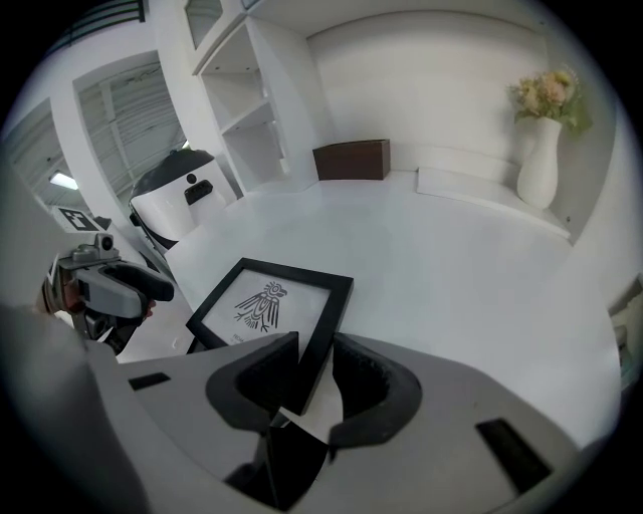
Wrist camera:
[request] how far between the spot at pixel [419, 348] and the spot at pixel [339, 144]
In millimeters, please. No need to be exact.
[reply] The real-world distance between the spot at pixel [419, 348] and the spot at pixel [339, 144] is approximately 576 millimeters.
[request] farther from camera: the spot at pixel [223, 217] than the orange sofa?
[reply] I'd need a view that shows the orange sofa, and this one doesn't.
[request] Give a pixel on a brown box, and its distance along the optical axis in millimeters.
[reply] [350, 159], 359 millimeters
